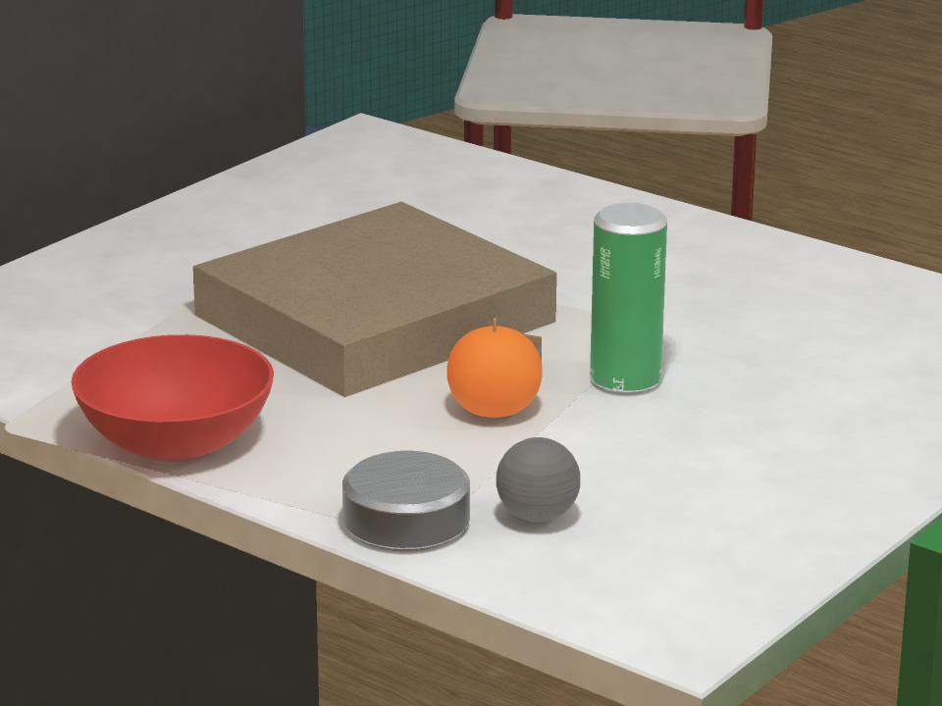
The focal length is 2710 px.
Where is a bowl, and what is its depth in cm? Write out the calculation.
Location: (173, 393)
Edge pixels: (76, 397), (267, 397)
Size in the image = 267 - 76 = 191 px
Real size: about 13.2 cm
Distance = focal length * real size / size in the image = 2710 * 13.2 / 191 = 187.3 cm
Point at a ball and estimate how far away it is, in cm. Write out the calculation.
Location: (538, 479)
Edge pixels: (500, 498), (575, 461)
Size in the image = sqrt((575 - 500)^2 + (498 - 461)^2) = 84 px
Real size: about 5.5 cm
Distance = focal length * real size / size in the image = 2710 * 5.5 / 84 = 177.4 cm
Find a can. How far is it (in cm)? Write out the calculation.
Location: (406, 500)
Edge pixels: (342, 501), (469, 501)
Size in the image = 469 - 342 = 127 px
Real size: about 8.3 cm
Distance = focal length * real size / size in the image = 2710 * 8.3 / 127 = 177.1 cm
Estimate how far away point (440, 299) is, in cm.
204.3
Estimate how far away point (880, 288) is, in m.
2.17
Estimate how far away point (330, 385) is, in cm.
199.8
